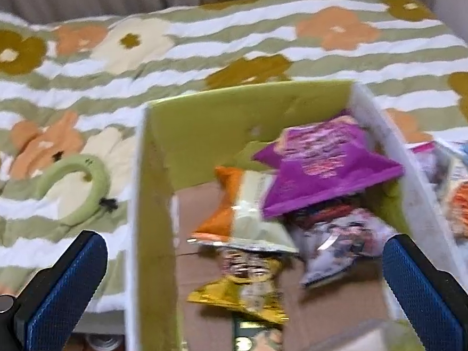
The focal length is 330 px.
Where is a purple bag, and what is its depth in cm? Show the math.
Location: (324, 161)
Opposite edges: (313, 124), (335, 198)
Span in pixels = sqrt((335 - 313)**2 + (198 - 124)**2) = 77 px
Real span ~ 7.5 cm
Depth = focal length * real span / span in pixels = 330 * 7.5 / 77 = 32.1 cm
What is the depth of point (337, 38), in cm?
98.9
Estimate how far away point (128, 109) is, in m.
0.814
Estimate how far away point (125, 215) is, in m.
0.580
